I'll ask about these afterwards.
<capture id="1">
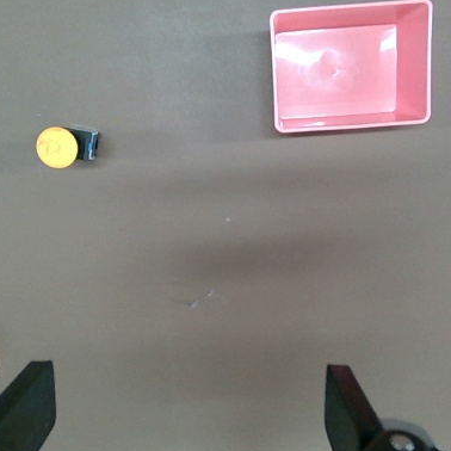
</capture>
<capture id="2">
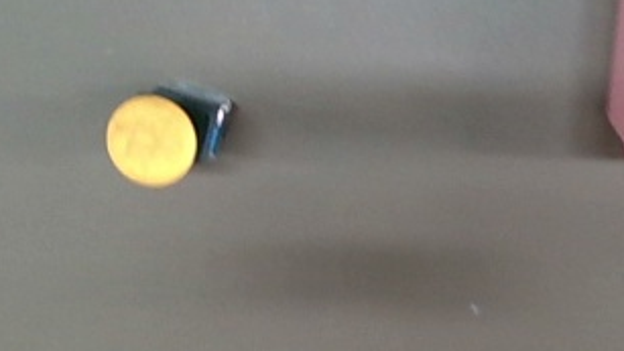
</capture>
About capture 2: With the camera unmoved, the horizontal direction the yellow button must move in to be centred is right.
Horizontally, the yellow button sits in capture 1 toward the left.
